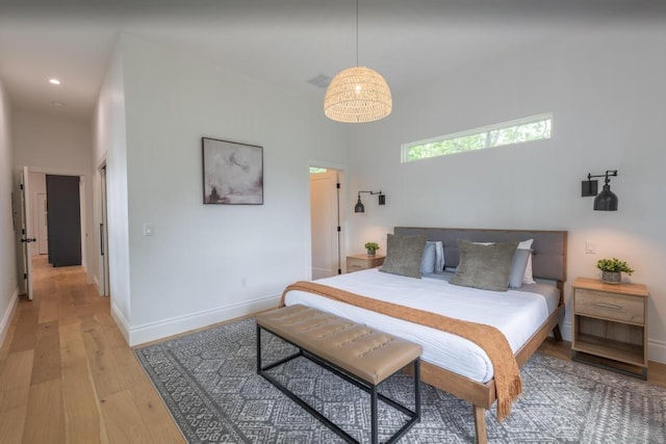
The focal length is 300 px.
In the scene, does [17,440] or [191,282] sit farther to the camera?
[191,282]

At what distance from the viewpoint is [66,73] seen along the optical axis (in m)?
3.68

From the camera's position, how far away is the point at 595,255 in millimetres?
2900

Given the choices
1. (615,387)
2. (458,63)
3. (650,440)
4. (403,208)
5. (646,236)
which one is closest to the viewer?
(650,440)

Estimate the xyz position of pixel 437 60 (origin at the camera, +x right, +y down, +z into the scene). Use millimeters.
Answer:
(1255, -1935, 3551)

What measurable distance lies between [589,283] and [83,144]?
7779 mm

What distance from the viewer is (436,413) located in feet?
6.42

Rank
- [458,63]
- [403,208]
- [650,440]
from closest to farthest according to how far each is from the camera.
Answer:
[650,440], [458,63], [403,208]

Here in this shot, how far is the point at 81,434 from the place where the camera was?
1.79 meters

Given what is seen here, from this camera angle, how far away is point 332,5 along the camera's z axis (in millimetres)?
2564

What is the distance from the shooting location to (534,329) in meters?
2.30

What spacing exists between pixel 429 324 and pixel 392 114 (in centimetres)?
358

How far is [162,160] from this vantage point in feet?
10.4

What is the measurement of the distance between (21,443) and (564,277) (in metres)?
4.45

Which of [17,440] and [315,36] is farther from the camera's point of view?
[315,36]

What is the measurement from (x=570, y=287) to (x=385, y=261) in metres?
1.93

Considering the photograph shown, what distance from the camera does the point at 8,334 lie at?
10.7ft

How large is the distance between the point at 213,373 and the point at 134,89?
2825 millimetres

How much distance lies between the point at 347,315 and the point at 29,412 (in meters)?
2.24

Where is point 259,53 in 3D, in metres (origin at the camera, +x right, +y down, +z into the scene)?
(-0.84, -1.92, 3.37)

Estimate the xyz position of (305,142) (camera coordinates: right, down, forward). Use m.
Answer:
(-0.43, -1.24, 4.62)

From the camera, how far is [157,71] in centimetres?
313

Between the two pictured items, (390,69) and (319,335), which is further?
(390,69)
